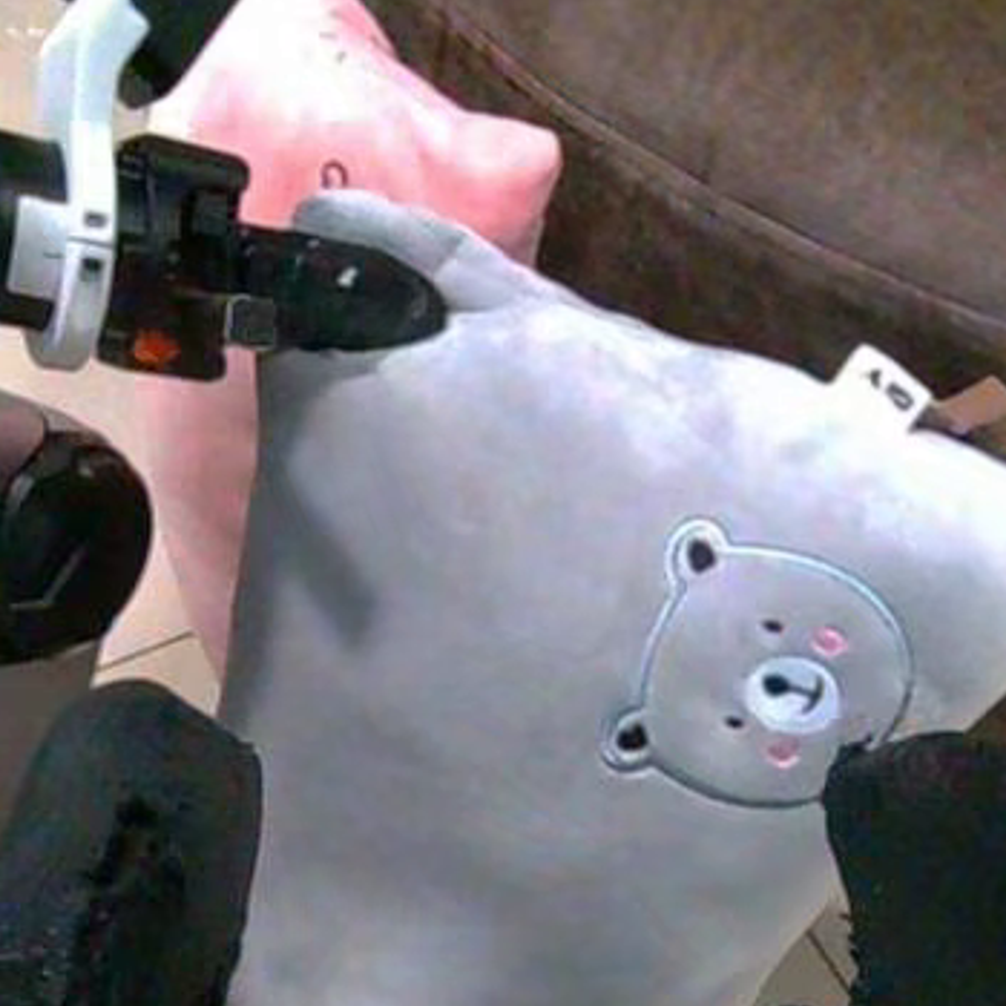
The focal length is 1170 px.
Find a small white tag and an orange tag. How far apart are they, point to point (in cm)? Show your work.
Small white tag: pixel (875, 377), depth ≈ 32.4 cm
Orange tag: pixel (990, 415), depth ≈ 34.0 cm
Gap across the image ≈ 4.0 cm
Depth gap = 34.0 − 32.4 = 1.6 cm
Straight-line distance = √(gap across the image² + depth gap²) = √(4.0² + 1.6²) = 4.3 cm
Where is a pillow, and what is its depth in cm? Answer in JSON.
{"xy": [593, 573], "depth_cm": 32.4}
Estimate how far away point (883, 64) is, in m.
0.326
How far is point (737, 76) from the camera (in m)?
0.348
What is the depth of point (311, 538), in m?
0.363
